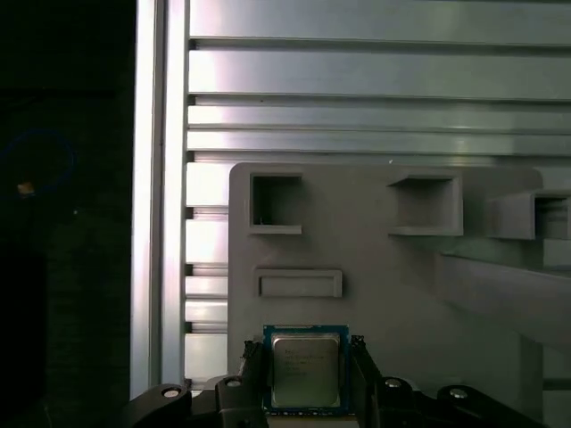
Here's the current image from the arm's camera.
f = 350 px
**Does the camera see the cpu at (304,371) at a greater distance than the grey plastic plate at (375,285)?
1. No 2. Yes**
1.

**Does the camera see point (357,230) at a greater distance than point (112,113)?
1. No 2. Yes**
1.

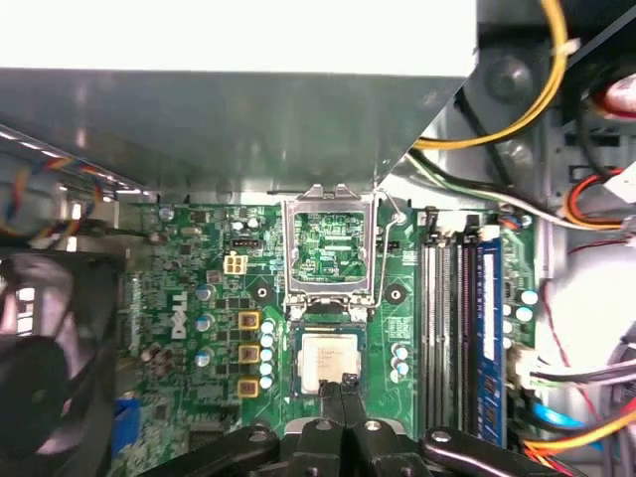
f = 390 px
**Does the camera see the motherboard at (199,257) at a greater distance than point (209,128)?
1. No 2. Yes**
2.

**Does the camera see point (148,219) at a greater distance than point (615,387)?
1. No 2. Yes**
2.

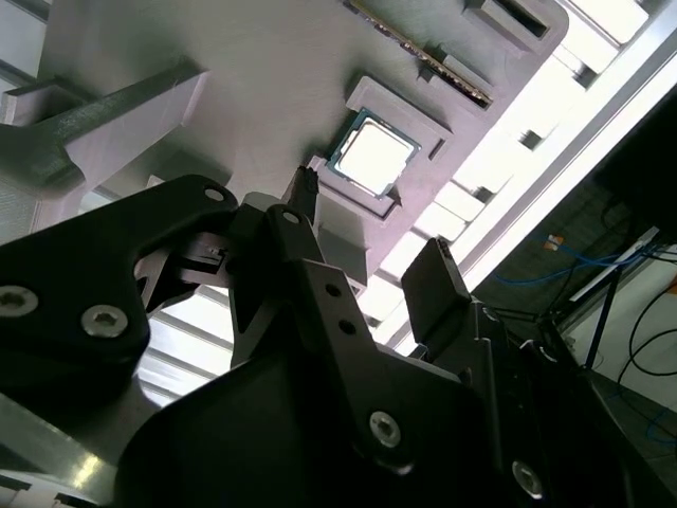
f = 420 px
**Does the camera see point (623,16) at a greater distance than point (431,324)?
1. No 2. Yes**
2.

**Does the camera see point (33,435) at a greater distance than the cpu at (376,158)?
1. No 2. Yes**
1.

